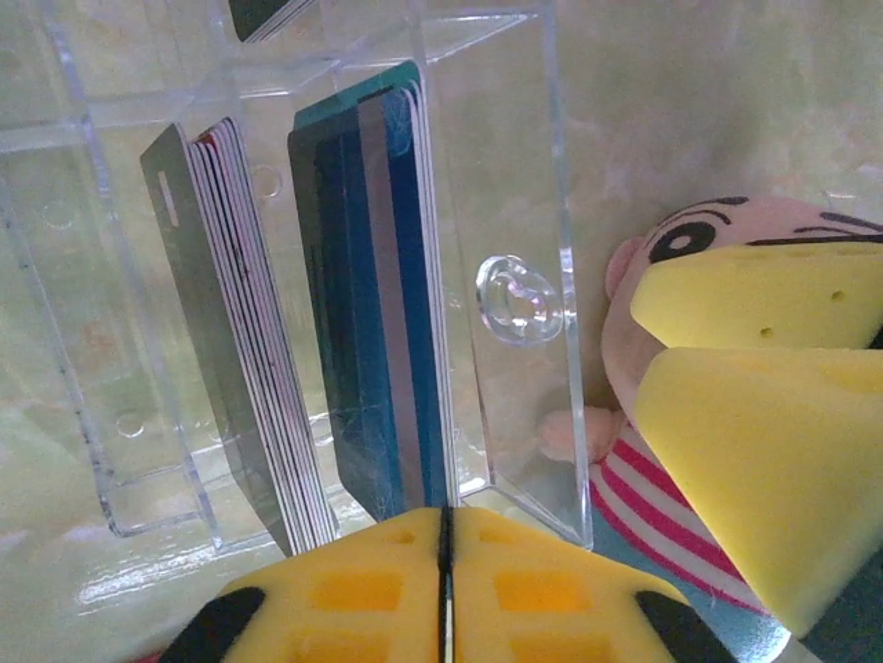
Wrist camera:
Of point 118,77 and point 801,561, point 801,561 is higher.
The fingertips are 9.7cm off the table.
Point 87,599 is 0.0cm above the table.
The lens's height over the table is 17.5cm.
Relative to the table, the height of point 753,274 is 8.3cm.
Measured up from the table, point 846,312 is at 9.6cm.
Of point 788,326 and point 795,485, point 788,326 is lower.
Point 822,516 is 13.8cm above the table.
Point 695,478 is 12.0cm above the table.
